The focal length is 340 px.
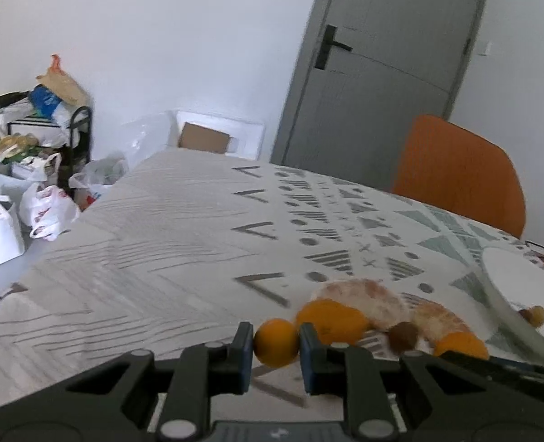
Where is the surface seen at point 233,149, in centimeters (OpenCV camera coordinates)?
(-19.9, -36.9, 170.3)

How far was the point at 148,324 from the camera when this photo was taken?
0.655ft

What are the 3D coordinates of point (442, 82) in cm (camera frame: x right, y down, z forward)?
(92.0, -78.1, 157.0)

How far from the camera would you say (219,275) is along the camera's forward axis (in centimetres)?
26.0

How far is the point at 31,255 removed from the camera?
118.3cm

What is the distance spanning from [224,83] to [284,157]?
0.499m

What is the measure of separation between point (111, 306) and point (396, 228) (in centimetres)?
35.8

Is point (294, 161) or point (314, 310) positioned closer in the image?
point (314, 310)

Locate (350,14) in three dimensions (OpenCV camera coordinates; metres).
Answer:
(0.375, -1.032, 1.411)

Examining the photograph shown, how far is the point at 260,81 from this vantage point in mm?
1581

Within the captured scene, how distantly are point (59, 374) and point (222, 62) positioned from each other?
1.636 m

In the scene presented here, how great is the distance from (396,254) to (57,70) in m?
1.846

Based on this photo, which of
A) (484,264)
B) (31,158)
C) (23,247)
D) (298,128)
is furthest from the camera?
(298,128)

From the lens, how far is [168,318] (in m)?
0.209

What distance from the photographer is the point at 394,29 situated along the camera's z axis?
144.3 centimetres

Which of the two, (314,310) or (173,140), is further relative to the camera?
(173,140)

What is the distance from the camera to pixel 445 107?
163.7 cm

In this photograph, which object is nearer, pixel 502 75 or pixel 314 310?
pixel 314 310

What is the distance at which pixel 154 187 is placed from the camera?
1.224ft

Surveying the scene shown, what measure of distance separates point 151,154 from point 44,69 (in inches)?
35.36

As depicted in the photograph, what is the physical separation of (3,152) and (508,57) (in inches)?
97.99

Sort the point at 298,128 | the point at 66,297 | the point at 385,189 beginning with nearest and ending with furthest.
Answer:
the point at 66,297
the point at 298,128
the point at 385,189

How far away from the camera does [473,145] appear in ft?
2.693
